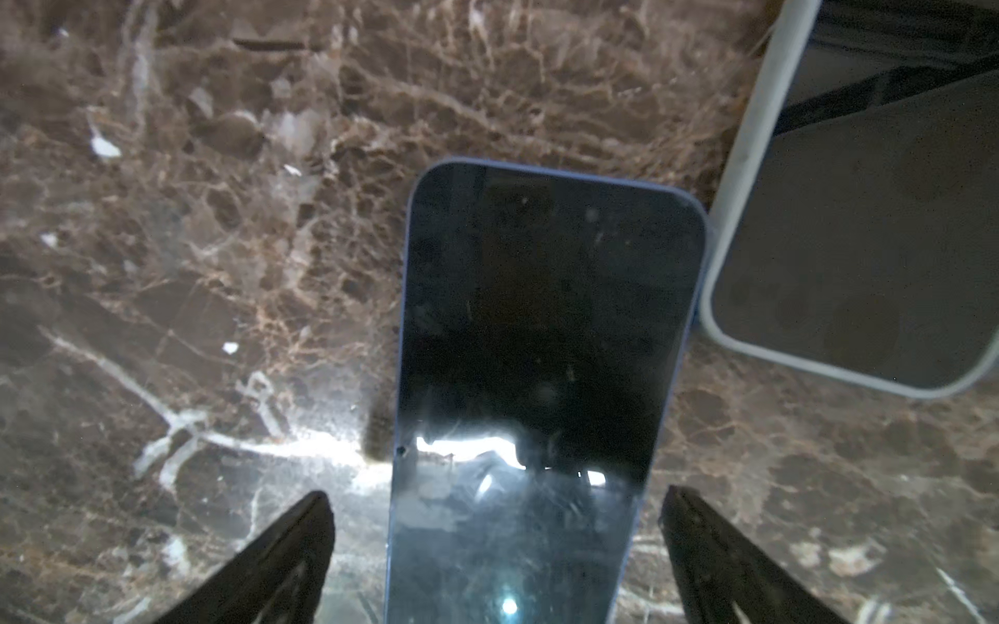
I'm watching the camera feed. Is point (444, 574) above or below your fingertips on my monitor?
Below.
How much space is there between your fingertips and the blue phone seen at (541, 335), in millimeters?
46mm.
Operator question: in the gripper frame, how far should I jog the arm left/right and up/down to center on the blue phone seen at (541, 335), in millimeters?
Right 12mm and up 42mm.
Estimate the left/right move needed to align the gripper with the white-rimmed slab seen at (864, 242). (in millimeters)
Right 87mm.
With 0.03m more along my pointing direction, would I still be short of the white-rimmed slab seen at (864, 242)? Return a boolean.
False
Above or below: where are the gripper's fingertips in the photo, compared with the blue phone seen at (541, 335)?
Below.
